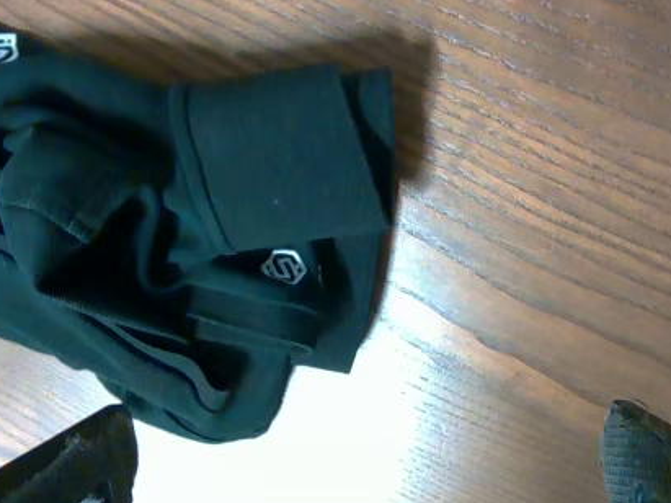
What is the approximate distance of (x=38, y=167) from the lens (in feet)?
0.626

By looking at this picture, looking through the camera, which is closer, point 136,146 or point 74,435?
point 74,435

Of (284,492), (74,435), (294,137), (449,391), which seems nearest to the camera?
(74,435)

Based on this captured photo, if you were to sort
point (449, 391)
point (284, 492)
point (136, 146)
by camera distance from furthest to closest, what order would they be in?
1. point (284, 492)
2. point (449, 391)
3. point (136, 146)

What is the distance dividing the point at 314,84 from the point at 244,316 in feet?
0.324

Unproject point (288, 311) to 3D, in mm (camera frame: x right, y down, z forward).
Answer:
(-19, 25, 222)

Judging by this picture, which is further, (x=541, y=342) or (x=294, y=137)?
(x=541, y=342)

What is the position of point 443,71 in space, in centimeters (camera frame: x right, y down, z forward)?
(4.2, -7.0, 20.4)

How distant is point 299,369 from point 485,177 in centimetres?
12.9

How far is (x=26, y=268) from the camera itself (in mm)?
188

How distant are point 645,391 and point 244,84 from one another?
20.8 centimetres

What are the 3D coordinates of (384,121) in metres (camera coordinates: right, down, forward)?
(0.018, -0.047, 0.192)

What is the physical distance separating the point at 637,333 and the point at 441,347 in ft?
0.270

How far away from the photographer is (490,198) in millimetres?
214

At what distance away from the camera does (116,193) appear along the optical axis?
0.192 m

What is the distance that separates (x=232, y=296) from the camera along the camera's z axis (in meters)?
0.225

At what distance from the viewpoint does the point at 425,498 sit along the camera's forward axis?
267mm

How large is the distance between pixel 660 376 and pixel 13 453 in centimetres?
36.9

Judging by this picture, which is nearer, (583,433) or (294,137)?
(294,137)

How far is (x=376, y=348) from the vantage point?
249mm

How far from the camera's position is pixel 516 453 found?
0.245 metres

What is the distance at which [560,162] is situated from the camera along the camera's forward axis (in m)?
0.202

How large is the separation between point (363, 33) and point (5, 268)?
0.604 feet
